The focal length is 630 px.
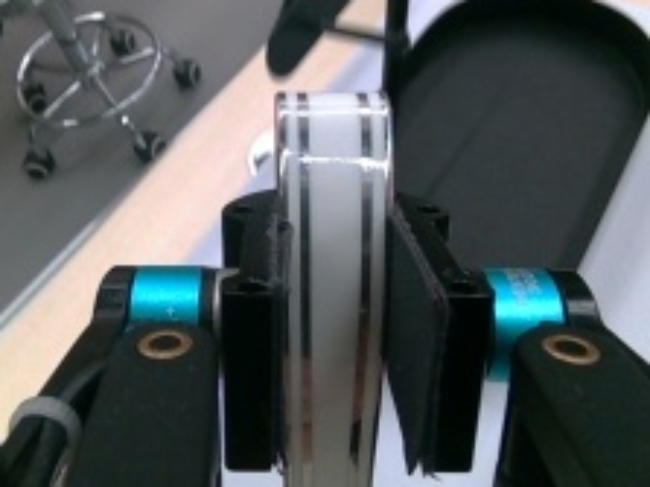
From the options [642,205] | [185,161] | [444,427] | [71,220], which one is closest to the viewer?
[444,427]

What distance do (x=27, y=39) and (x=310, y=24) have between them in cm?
155.2

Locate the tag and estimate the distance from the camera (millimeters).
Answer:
(325, 333), 88 millimeters

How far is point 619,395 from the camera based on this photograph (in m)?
0.065

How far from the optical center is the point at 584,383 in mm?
67

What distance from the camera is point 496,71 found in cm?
46.0

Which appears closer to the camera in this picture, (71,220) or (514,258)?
(514,258)

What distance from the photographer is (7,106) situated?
4.607 feet

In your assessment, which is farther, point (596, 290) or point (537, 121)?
point (537, 121)

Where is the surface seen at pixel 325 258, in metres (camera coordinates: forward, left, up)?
(0.086, 0.000, -0.002)

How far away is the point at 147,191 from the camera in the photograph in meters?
0.459

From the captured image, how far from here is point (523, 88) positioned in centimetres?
44.9

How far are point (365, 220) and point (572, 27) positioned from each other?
0.440 metres

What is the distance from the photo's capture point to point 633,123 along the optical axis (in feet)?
1.381

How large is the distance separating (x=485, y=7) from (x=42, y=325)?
0.385m

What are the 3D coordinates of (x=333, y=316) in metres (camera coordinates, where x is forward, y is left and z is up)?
(0.088, -0.001, -0.010)

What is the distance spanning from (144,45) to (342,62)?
1038 mm

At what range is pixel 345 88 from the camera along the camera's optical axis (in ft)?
1.555
